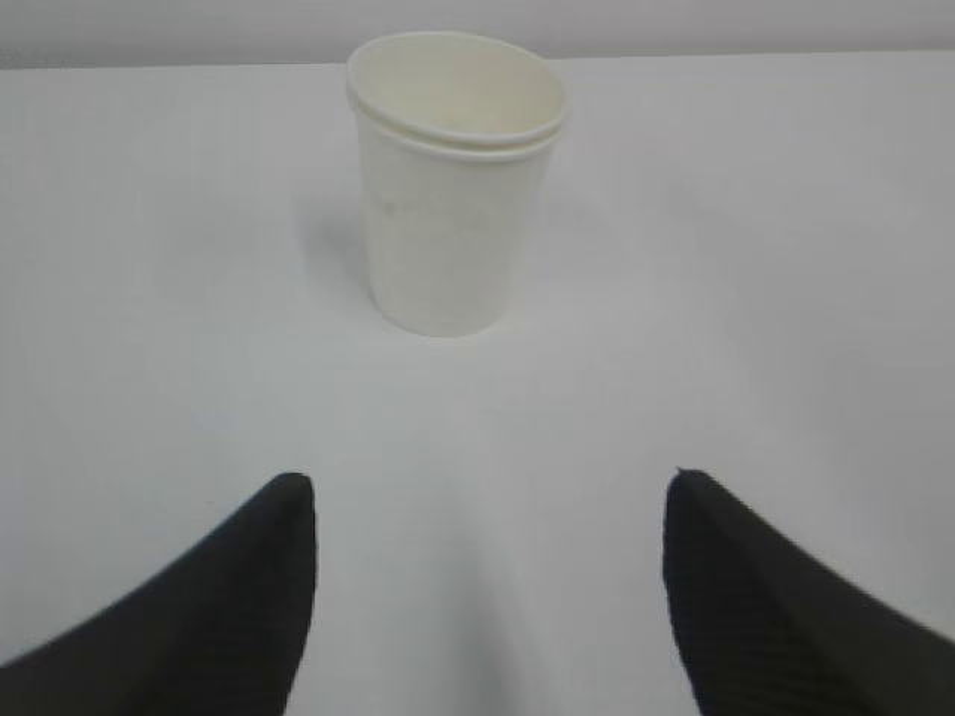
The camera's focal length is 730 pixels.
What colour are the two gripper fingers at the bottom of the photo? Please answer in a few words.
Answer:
Black or very dark
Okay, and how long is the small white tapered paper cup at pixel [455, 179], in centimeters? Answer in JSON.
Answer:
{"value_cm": 10.4}
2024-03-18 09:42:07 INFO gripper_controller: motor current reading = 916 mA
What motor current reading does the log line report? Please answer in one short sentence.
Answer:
The log line reports a motor current reading of 916 mA.
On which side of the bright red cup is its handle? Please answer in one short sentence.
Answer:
The cup is off-white rather than bright red, and no handle is visible on it.
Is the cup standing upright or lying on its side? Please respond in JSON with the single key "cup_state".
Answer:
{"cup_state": "upright"}
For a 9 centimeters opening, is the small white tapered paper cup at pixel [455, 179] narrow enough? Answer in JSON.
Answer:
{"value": true}
